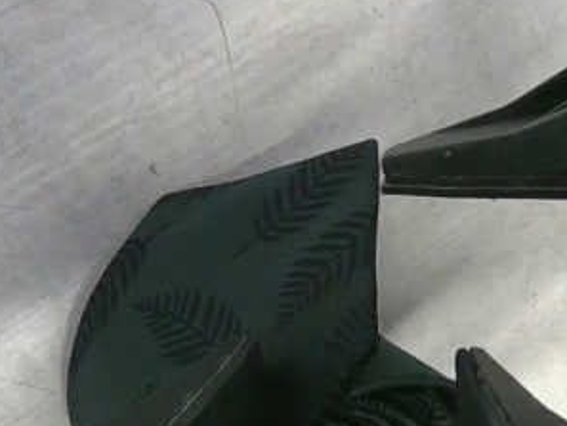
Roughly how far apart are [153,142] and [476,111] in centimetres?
10.2

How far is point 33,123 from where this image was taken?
17.8 cm

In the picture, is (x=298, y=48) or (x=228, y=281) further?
(x=298, y=48)

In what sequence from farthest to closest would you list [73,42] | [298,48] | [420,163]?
[298,48] > [73,42] > [420,163]

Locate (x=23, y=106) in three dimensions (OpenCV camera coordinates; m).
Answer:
(-0.057, -0.023, 0.176)

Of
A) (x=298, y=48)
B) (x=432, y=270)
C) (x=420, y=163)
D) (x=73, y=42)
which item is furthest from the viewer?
(x=432, y=270)

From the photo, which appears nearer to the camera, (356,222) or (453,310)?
(356,222)

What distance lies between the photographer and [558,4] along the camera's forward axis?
0.780 ft

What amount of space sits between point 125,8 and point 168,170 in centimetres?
3.9

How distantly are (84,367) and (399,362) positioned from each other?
76 millimetres

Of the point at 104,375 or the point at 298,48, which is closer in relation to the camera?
the point at 104,375

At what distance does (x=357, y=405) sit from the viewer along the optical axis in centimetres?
17.5

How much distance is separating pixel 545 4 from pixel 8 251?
0.173m

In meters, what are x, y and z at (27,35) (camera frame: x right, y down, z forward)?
(-0.054, -0.038, 0.173)

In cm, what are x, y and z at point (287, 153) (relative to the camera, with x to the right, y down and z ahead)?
(0.2, -1.6, 20.8)

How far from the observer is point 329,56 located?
207 millimetres

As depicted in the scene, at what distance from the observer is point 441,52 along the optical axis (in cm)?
22.3

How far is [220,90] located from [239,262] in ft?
0.168

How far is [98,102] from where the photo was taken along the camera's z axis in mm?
183

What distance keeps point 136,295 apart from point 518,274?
5.65 inches

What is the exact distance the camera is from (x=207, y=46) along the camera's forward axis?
7.54 inches

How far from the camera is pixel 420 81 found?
222 mm

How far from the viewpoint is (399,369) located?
0.169 meters
